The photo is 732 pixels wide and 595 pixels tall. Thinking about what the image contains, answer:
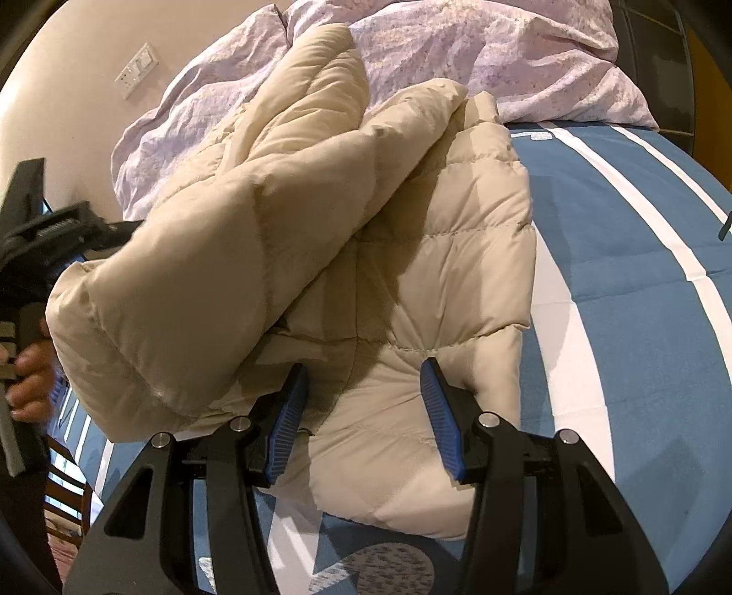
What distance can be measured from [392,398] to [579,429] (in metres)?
0.09

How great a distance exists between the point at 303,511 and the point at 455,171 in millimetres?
174

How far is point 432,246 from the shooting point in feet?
0.39

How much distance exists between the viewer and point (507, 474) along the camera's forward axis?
52 mm

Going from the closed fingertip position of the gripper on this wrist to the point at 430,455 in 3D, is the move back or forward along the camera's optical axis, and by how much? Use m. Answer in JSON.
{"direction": "back", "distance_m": 0.046}

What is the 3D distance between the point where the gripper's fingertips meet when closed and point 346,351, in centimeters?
1.6

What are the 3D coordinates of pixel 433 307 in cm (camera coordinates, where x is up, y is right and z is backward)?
(-0.4, 2.8, -11.6)

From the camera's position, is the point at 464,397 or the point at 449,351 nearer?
the point at 464,397

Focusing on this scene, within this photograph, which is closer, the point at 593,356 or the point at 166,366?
the point at 166,366

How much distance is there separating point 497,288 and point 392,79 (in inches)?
14.20

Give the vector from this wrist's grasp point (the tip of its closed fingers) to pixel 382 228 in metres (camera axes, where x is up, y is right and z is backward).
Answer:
(0.069, 0.007, -0.001)

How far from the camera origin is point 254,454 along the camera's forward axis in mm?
65

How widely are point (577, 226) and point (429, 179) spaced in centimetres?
12.5

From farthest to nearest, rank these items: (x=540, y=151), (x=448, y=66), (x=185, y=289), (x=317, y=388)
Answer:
(x=448, y=66), (x=540, y=151), (x=317, y=388), (x=185, y=289)

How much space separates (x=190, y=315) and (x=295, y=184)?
5.3cm

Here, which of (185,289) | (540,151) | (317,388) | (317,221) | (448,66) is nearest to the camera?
(185,289)

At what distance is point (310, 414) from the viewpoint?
0.11m

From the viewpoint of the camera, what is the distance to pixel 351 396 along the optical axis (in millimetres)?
116

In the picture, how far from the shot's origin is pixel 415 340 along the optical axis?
0.12m

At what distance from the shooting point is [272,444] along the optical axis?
0.227ft

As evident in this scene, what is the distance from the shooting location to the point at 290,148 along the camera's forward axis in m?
0.10

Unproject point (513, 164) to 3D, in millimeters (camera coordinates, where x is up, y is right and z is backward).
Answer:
(62, 70, -109)

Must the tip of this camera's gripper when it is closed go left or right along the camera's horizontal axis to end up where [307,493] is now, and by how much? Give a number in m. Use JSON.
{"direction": "left", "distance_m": 0.023}

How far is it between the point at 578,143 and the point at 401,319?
1.065 ft

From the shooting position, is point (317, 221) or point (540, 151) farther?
point (540, 151)

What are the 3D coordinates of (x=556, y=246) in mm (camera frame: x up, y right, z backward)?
(33, 124, -152)

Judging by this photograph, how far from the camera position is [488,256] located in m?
0.10
